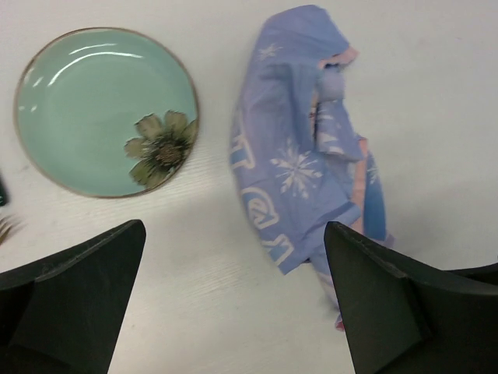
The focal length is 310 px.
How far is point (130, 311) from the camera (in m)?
0.368
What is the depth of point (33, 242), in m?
0.348
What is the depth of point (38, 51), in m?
0.350
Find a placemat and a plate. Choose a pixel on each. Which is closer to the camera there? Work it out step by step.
Placemat: pixel (311, 156), depth ≈ 40.6 cm
Plate: pixel (105, 109), depth ≈ 36.3 cm
Comparison: 36.3 < 40.6
Closer: plate
